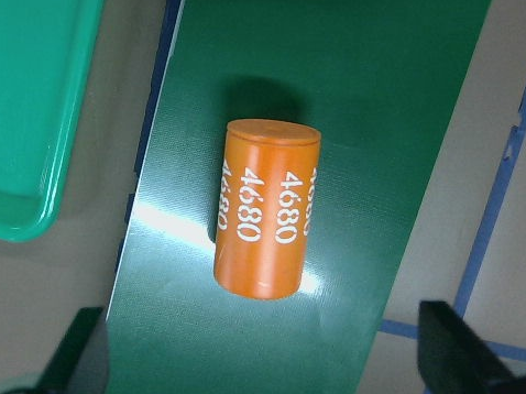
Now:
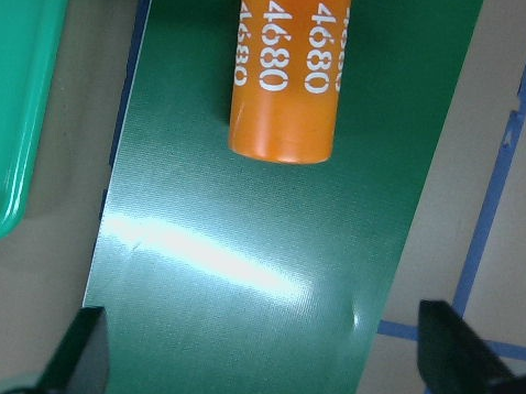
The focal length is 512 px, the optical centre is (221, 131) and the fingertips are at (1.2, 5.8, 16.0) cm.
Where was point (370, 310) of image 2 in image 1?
[368, 318]
